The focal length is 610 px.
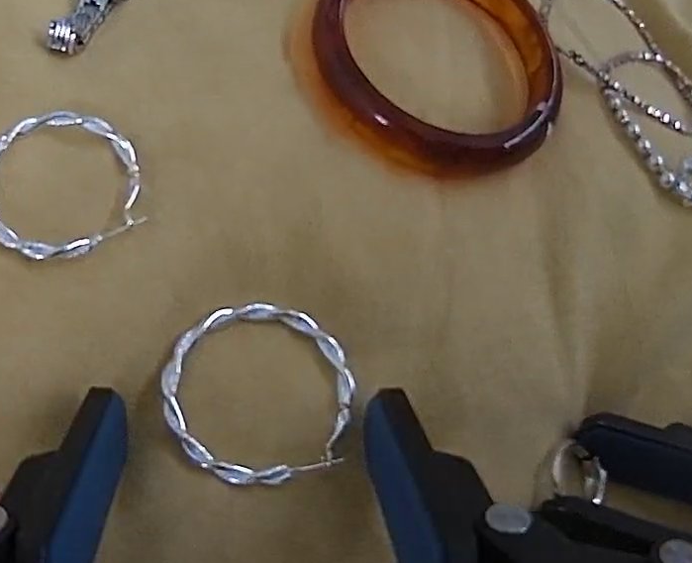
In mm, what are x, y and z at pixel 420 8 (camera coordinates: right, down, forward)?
(24, -80, 168)

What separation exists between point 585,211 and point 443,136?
0.046 meters

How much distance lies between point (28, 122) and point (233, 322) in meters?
0.069

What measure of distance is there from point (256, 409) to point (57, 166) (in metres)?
0.070

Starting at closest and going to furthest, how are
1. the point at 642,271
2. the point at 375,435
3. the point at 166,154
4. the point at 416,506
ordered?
1. the point at 416,506
2. the point at 375,435
3. the point at 166,154
4. the point at 642,271

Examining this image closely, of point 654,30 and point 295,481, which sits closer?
point 295,481

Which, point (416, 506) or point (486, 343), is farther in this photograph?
point (486, 343)

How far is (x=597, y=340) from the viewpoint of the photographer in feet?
0.469

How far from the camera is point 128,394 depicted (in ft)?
0.367

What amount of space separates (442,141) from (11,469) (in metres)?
0.122

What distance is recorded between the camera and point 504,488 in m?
0.123

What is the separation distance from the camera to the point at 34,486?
80 millimetres

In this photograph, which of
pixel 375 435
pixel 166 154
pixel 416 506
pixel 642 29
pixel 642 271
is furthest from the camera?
pixel 642 29

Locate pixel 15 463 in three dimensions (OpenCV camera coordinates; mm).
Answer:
(-61, 36, 99)

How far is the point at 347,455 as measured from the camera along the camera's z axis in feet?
0.389

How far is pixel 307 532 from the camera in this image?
110mm

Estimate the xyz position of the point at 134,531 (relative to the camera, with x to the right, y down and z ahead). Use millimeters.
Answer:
(-38, 47, 101)

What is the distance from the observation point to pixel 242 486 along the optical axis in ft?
0.362

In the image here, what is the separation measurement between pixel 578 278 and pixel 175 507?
0.109m

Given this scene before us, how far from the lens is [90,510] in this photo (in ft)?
0.277

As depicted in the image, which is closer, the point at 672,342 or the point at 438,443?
the point at 438,443

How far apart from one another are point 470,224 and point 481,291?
1.8 centimetres

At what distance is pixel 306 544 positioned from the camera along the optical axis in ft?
0.357
